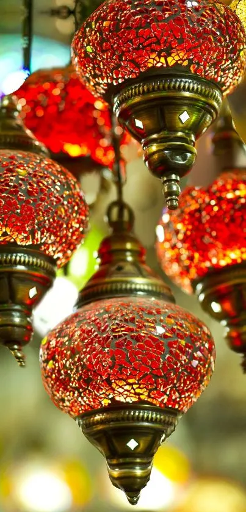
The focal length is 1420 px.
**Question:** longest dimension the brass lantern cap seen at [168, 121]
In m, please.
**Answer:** 0.12 m

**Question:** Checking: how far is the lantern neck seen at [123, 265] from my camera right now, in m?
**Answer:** 1.49 m

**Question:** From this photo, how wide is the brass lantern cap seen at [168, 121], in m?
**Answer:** 0.08 m

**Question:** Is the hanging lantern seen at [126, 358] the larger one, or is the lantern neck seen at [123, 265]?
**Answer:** the hanging lantern

